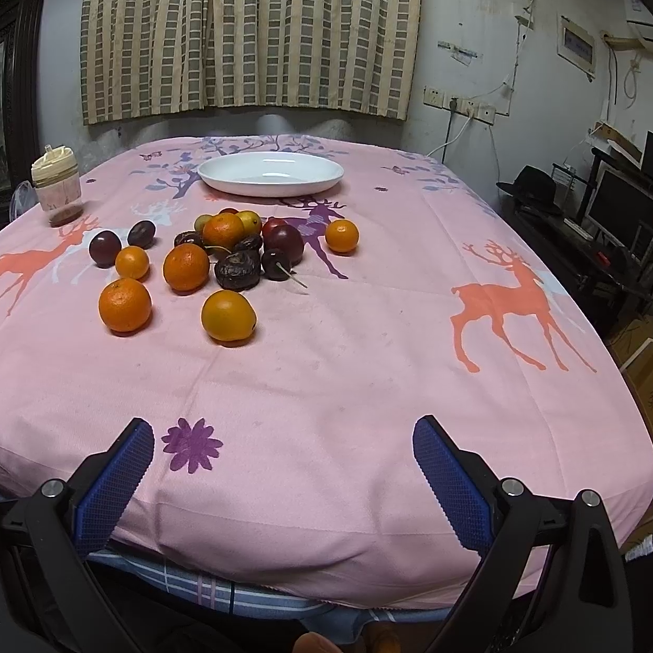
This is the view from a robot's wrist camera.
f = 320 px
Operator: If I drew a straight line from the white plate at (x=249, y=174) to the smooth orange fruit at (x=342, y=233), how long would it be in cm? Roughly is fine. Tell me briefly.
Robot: 33 centimetres or so.
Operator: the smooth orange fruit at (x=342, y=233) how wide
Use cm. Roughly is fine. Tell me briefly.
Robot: 4 centimetres wide.
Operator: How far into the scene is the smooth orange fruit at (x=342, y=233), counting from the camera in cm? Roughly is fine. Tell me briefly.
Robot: Roughly 33 centimetres from the viewpoint.
